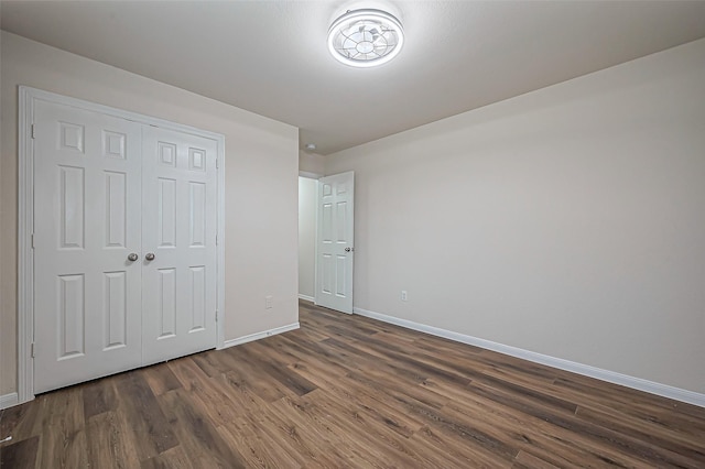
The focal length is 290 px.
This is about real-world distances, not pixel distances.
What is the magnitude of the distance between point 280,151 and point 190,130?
987 millimetres

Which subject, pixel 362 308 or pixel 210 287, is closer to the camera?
pixel 210 287

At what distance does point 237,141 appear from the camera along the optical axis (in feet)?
10.3

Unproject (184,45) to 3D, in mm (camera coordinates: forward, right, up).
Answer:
(2104, -1204, 1354)

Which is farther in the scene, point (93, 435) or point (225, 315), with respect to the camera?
point (225, 315)

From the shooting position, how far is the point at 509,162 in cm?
293

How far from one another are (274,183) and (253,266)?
3.28 ft

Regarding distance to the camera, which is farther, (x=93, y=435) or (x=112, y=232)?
(x=112, y=232)

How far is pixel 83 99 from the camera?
225 cm

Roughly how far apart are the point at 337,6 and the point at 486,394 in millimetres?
2800

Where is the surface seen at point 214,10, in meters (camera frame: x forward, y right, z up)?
(1.77, -0.83, 1.35)

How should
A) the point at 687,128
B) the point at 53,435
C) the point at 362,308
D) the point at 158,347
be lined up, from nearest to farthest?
the point at 53,435
the point at 687,128
the point at 158,347
the point at 362,308

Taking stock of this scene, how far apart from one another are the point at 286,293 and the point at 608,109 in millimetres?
3585

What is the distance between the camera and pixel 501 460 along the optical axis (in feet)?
5.05

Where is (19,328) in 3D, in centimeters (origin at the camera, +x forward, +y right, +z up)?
(201, -228, -64)

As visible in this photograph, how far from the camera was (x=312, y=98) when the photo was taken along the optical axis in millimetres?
2883

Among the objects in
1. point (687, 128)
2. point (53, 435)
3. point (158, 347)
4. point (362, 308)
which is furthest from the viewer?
point (362, 308)

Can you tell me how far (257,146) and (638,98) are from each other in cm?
345

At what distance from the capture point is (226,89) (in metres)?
2.74

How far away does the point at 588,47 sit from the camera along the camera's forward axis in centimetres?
211

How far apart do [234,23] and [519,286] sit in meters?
3.18

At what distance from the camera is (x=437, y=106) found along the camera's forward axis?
3.08m

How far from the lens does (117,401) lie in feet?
6.73
